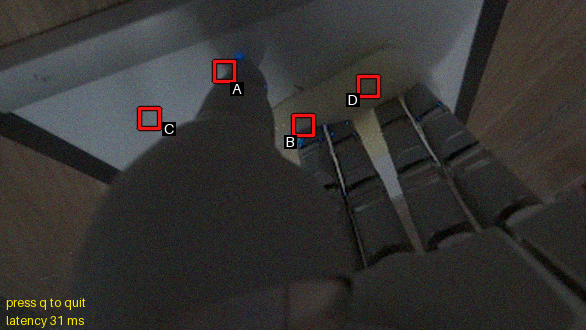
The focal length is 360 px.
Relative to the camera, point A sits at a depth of 14.1 cm.
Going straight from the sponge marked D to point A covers 5.5 cm.
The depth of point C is 15.8 cm.
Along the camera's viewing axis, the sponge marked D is 13.8 cm out.
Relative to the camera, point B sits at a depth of 14.5 cm.
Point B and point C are 6.4 cm apart.
